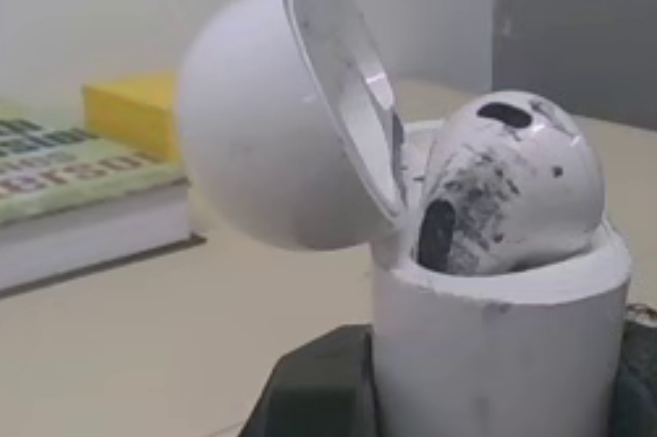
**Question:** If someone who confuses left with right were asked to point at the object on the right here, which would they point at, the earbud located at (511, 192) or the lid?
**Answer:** The lid

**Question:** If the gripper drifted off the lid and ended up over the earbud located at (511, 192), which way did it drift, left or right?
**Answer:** Right

